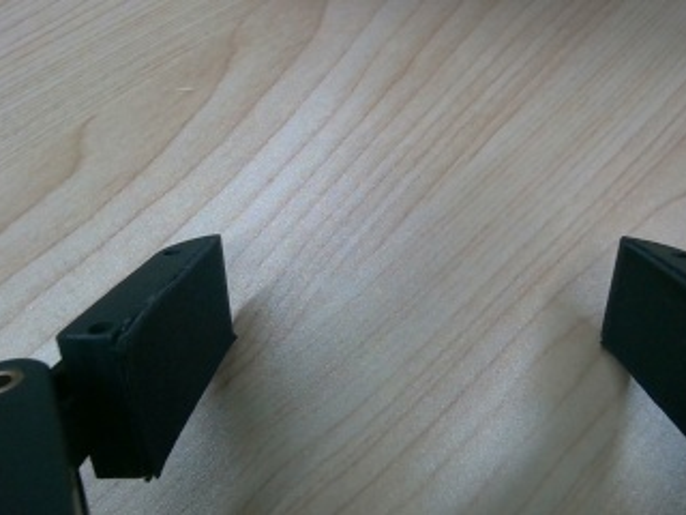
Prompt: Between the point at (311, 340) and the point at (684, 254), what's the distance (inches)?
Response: 3 in.

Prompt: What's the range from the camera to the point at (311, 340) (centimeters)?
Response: 10 cm.

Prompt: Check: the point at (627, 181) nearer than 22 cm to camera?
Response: Yes.

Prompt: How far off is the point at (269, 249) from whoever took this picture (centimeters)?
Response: 11 cm.

